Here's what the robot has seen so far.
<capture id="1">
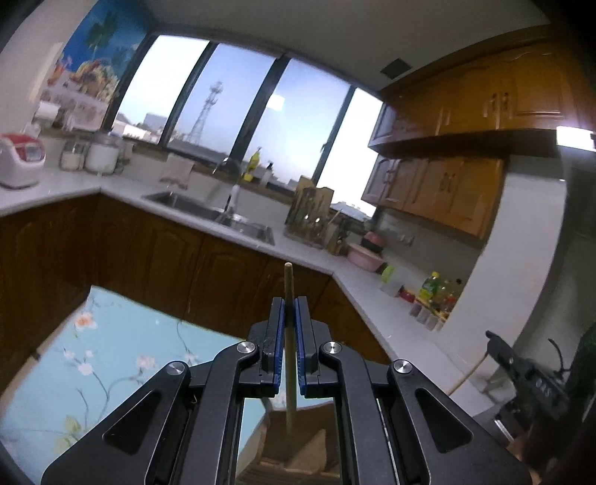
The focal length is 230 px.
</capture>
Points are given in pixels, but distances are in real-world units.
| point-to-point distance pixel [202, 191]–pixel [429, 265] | 1.61 m. |
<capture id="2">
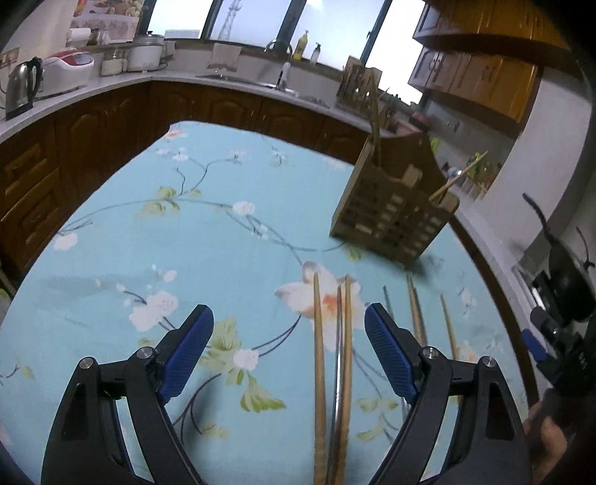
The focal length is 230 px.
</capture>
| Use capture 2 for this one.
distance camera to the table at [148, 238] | 0.21 m. |
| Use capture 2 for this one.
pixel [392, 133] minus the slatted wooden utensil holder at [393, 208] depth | 1.15 m. |
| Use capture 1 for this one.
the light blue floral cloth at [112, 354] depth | 0.29 m. |
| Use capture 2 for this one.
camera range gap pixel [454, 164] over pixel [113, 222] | 0.95 m. |
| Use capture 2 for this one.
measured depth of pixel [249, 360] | 0.16 m. |
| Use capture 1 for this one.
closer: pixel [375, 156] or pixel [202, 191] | Pixel [202, 191]. |
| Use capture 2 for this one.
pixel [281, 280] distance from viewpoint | 0.24 m. |
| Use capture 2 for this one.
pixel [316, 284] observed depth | 0.25 m. |
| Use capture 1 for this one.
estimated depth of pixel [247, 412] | 0.32 m. |
